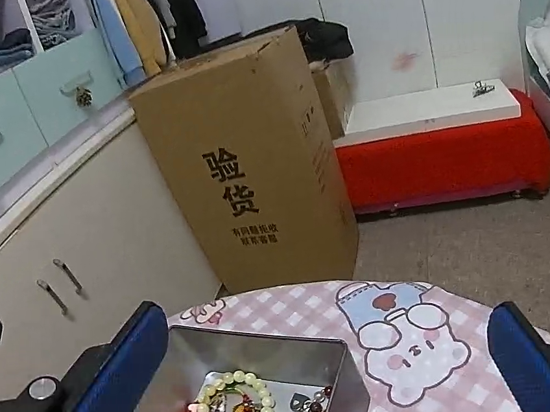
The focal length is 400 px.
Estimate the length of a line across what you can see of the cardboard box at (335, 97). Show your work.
Real size ≈ 26.1 cm
Endpoints: (327, 61), (344, 130)
Size in the image = √((344 − 327)² + (130 − 61)²) = 71 px
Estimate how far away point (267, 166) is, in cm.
106.9
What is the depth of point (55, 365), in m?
0.68
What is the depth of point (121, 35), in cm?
106.0
